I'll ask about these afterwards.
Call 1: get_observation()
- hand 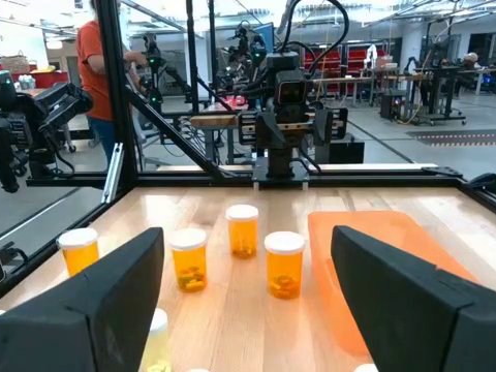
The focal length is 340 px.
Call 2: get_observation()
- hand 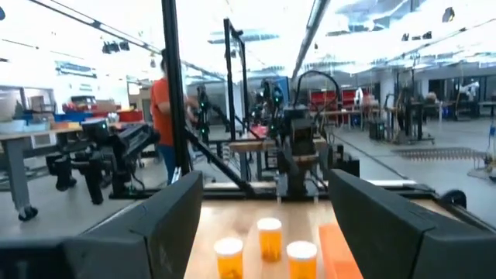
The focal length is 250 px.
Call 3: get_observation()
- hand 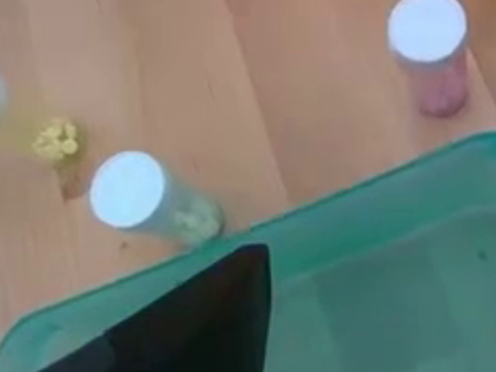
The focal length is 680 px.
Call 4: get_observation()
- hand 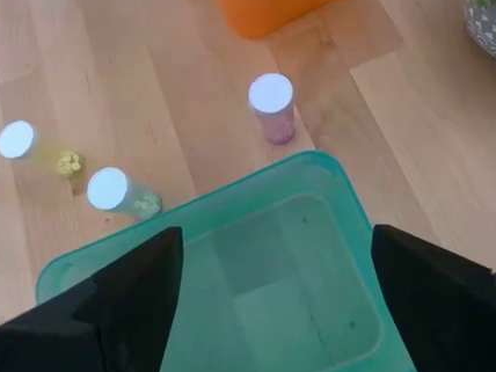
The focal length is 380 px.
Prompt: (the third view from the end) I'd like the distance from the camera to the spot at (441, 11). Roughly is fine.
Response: That's 4.9 m.

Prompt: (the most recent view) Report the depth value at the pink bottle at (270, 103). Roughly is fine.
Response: I'd estimate 0.2 m.

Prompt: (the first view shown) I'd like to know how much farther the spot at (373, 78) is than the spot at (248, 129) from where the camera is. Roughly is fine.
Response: That's about 4.4 m.

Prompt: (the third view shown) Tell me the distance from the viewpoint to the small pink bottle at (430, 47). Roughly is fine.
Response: The camera is 0.2 m from the small pink bottle at (430, 47).

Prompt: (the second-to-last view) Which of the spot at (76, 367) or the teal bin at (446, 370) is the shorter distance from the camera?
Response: The spot at (76, 367).

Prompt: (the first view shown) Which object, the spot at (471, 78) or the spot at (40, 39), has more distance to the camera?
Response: I think the spot at (471, 78).

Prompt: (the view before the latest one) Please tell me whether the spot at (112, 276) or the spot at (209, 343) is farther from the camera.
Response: The more distant is the spot at (112, 276).

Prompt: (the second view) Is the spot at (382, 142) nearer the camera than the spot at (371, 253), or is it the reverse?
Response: It's the spot at (371, 253).

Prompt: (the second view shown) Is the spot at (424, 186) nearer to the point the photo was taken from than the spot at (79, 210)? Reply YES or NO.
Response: YES.

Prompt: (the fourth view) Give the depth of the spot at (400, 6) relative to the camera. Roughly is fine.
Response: That's 0.3 m.

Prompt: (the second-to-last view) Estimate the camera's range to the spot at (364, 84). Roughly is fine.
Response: That's 0.3 m.

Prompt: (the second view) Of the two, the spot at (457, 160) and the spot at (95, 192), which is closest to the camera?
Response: The closer one is the spot at (95, 192).

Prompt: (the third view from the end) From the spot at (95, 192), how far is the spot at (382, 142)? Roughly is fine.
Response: roughly 5.6 m

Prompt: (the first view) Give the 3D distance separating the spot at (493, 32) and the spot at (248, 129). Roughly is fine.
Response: Around 6.1 m, point to point.

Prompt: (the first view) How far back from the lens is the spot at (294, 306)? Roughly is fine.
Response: 0.4 m from the camera.

